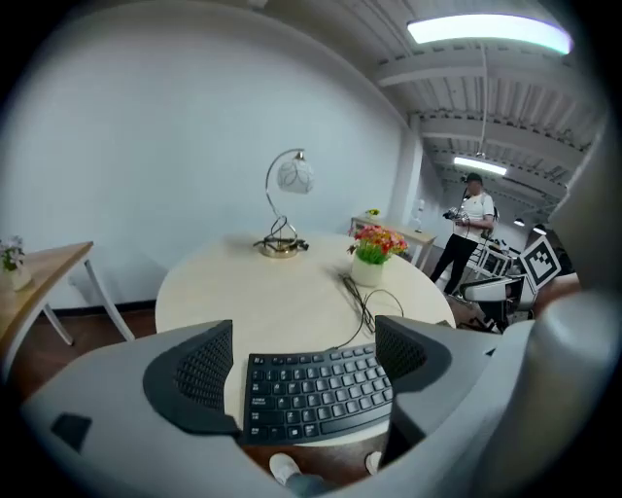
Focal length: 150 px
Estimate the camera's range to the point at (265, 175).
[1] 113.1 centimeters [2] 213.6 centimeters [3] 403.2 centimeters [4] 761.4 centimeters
[1] 113.1 centimeters
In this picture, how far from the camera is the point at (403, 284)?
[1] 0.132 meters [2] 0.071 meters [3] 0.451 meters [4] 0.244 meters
[3] 0.451 meters
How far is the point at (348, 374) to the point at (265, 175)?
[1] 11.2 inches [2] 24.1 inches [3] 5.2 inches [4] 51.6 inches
[4] 51.6 inches
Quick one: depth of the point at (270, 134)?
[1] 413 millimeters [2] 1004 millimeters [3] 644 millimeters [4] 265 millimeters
[2] 1004 millimeters
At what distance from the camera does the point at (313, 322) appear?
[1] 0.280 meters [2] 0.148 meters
[1] 0.280 meters
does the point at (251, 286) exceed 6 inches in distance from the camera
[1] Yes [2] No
[1] Yes
